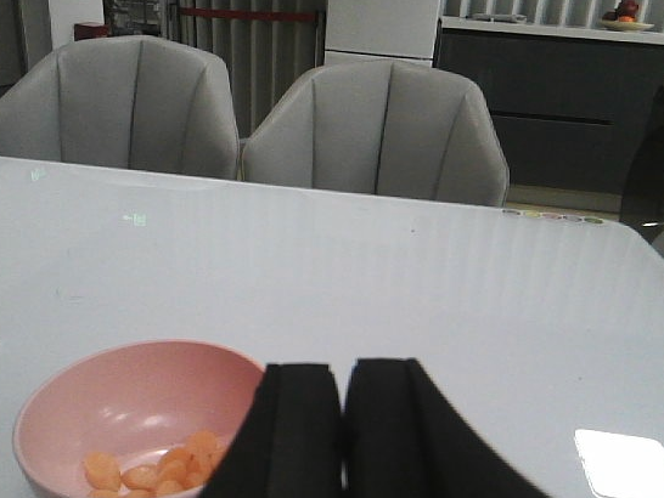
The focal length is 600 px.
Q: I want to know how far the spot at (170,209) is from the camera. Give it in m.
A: 0.783 metres
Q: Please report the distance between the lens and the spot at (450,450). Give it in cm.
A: 8.0 centimetres
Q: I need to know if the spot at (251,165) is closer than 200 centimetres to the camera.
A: yes
